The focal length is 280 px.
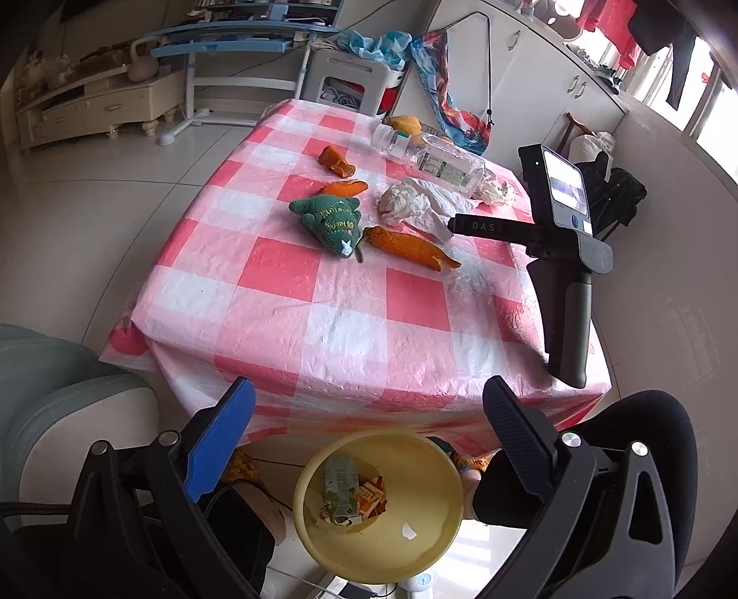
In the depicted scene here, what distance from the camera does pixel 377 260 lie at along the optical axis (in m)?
0.245

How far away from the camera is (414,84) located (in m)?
0.968

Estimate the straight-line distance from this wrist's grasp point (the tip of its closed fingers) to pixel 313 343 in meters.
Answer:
0.062

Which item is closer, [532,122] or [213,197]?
[213,197]

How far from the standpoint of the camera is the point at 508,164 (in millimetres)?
1260

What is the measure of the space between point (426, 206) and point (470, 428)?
0.295 metres

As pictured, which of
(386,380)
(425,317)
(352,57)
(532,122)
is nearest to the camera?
(386,380)

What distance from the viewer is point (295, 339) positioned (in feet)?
0.586

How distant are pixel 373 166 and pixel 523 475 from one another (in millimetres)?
366

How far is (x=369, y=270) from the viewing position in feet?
0.772

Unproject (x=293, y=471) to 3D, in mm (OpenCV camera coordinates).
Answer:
(-143, 332, 465)

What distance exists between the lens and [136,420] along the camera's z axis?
29.1cm

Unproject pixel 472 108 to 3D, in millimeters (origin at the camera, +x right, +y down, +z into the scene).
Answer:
(481, -879, 1026)

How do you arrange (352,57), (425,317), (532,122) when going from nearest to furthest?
(425,317) < (352,57) < (532,122)

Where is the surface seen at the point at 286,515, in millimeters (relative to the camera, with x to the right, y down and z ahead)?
(-151, 403, 401)

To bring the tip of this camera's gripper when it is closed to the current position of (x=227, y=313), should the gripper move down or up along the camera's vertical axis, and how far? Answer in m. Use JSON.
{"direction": "up", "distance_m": 0.026}

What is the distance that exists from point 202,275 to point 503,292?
0.280 m

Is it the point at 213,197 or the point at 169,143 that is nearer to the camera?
the point at 213,197

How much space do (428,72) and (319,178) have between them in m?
1.048

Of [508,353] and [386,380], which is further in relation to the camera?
[508,353]

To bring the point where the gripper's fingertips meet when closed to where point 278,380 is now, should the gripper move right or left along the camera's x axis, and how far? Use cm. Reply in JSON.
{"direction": "left", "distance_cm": 5.7}

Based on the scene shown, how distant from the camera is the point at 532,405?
0.223 metres

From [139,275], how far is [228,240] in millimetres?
631

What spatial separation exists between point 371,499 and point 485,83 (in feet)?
4.983

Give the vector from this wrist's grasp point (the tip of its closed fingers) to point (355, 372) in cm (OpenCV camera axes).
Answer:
(-0.7, 1.2, 4.8)

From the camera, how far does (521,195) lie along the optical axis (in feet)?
1.523

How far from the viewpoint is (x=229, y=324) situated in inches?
6.64
